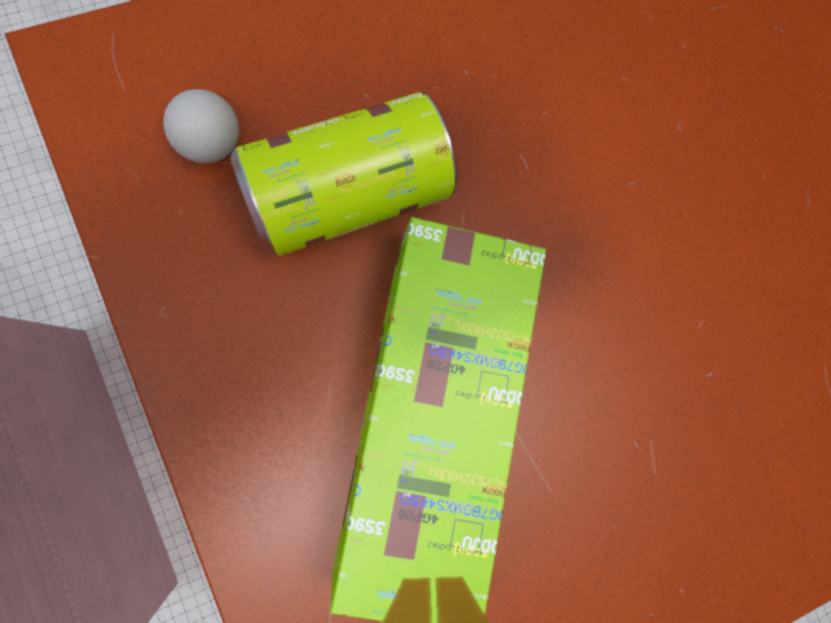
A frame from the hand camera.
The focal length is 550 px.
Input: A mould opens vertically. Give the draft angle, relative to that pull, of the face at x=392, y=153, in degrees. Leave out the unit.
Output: 77
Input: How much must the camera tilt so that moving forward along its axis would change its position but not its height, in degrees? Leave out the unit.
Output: 80
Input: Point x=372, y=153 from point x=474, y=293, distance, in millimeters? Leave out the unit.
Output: 97
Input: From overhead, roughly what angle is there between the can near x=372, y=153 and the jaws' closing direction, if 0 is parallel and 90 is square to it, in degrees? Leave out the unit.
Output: 19
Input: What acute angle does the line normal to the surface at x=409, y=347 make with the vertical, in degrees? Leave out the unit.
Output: 0
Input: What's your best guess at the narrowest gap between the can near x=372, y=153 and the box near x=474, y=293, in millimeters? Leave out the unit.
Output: 9
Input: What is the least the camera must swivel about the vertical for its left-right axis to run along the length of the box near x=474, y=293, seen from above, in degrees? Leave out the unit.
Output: 79
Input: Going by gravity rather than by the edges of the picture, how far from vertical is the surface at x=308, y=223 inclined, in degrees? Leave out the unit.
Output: 36
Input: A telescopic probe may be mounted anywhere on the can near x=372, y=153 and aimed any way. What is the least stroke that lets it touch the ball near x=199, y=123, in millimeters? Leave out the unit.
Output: 10
